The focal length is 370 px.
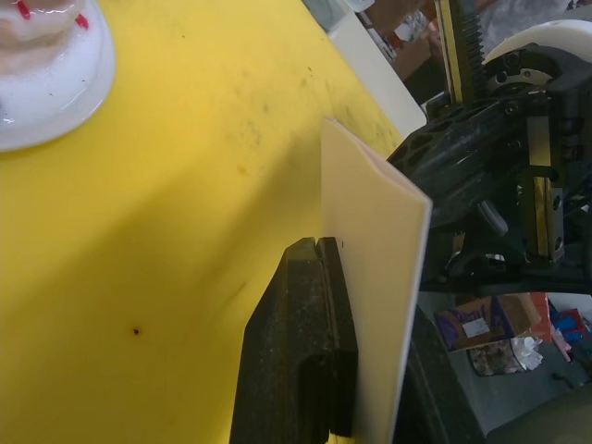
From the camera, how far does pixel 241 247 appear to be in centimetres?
16.2

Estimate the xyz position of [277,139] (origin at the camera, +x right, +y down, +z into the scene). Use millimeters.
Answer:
(-11, -50, 219)

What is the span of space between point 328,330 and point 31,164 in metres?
0.109

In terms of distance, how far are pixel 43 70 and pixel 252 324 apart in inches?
4.33

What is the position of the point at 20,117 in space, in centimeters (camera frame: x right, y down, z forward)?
(-8.3, -3.2, 10.8)

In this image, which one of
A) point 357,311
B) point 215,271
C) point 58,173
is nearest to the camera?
point 357,311

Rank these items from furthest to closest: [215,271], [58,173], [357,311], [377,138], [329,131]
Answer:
[377,138], [215,271], [58,173], [329,131], [357,311]

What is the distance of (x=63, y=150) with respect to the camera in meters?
0.123

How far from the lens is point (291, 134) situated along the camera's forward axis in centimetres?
23.4

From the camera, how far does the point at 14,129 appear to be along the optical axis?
0.346 feet

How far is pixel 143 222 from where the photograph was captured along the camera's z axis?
0.131m

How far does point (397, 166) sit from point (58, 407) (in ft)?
0.398

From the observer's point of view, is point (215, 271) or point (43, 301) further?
point (215, 271)

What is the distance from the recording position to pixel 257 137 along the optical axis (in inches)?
8.09

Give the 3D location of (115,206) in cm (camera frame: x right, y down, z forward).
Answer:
(-6.3, -0.6, 12.6)

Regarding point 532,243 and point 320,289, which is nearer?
point 320,289

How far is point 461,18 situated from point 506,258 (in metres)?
0.101

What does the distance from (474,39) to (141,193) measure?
136 millimetres

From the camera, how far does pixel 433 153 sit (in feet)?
0.394

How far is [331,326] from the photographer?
0.206ft

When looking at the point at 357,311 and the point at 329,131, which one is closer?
the point at 357,311

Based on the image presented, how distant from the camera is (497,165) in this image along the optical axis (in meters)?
0.133

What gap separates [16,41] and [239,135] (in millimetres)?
106
